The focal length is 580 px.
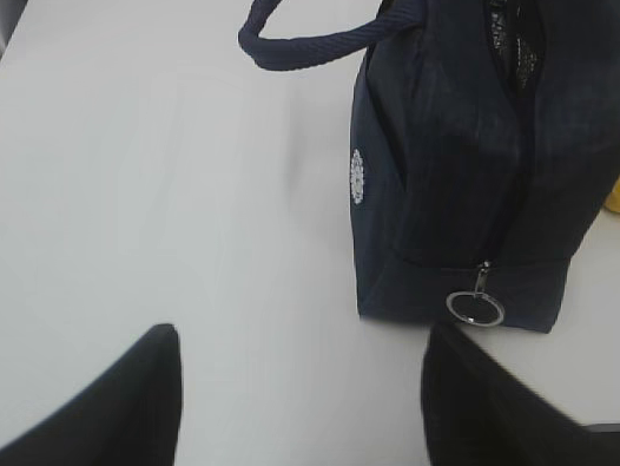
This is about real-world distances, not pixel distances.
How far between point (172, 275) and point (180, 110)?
0.161m

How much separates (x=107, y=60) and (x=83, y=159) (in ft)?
0.400

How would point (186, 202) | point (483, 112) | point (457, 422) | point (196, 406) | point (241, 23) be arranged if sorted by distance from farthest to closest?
point (241, 23), point (186, 202), point (196, 406), point (483, 112), point (457, 422)

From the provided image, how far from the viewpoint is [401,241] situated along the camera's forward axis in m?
0.287

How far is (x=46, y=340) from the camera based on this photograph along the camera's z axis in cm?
36.4

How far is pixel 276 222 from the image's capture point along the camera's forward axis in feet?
1.351

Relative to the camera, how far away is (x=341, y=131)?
1.510 feet

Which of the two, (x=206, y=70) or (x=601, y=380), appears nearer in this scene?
(x=601, y=380)

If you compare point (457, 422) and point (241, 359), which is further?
point (241, 359)

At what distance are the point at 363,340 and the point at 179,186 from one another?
181 mm

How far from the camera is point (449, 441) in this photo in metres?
0.105

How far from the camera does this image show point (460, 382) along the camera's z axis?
9.8 centimetres

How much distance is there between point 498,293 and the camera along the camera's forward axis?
1.010ft

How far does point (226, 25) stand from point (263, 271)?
0.277 meters

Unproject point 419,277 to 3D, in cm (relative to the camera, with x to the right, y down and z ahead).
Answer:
(5.6, 2.3, 30.4)

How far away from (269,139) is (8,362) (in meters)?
0.239

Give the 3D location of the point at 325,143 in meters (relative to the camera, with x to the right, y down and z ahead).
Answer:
(0.013, -0.071, 0.453)

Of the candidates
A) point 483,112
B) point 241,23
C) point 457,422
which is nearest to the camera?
point 457,422

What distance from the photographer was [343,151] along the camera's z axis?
448mm

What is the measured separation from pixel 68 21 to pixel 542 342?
1.657ft

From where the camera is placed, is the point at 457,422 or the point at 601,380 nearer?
the point at 457,422

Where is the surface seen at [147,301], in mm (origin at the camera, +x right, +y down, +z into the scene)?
(-106, 45, 379)

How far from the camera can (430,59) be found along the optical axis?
0.237 metres
